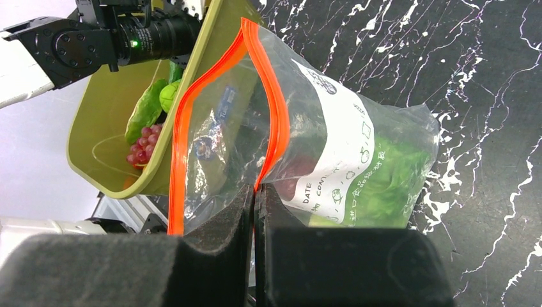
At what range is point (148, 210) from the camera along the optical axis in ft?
1.945

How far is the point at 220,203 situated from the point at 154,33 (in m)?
0.268

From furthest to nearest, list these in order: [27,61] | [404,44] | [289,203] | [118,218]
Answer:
[118,218]
[404,44]
[27,61]
[289,203]

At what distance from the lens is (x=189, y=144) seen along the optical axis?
0.642 feet

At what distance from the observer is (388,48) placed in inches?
15.35

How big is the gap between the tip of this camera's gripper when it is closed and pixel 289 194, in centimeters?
2.4

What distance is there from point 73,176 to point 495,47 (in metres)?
0.807

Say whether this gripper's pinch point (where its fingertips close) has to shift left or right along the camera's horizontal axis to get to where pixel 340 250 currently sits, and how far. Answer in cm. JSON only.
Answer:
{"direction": "right", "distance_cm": 1.6}

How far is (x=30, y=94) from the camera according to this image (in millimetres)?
273

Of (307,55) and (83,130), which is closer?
(307,55)

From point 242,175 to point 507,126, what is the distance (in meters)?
0.298

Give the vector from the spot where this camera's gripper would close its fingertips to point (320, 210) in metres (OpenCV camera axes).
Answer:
(0.040, 0.018, 0.032)

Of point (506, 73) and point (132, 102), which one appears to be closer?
point (506, 73)

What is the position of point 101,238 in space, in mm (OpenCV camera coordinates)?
(-21, 10, 34)

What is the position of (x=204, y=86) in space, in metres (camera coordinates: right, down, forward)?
(-0.046, -0.048, 0.189)

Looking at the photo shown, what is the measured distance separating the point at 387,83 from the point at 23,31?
409mm

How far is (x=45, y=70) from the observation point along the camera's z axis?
27.4 centimetres

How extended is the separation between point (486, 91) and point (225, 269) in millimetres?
375

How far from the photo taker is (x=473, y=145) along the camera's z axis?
310 millimetres

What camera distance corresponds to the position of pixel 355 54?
415mm

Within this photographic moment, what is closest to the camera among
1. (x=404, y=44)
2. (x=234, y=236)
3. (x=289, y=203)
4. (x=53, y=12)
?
(x=234, y=236)

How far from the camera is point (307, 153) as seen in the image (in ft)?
0.503

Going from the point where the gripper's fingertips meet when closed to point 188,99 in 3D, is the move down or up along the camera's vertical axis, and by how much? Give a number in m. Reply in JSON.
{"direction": "up", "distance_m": 0.056}

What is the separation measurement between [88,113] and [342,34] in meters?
0.464

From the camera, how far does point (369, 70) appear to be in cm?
39.6

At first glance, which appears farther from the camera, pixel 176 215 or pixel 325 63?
pixel 325 63

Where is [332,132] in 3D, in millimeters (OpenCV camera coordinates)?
(36, -14, 162)
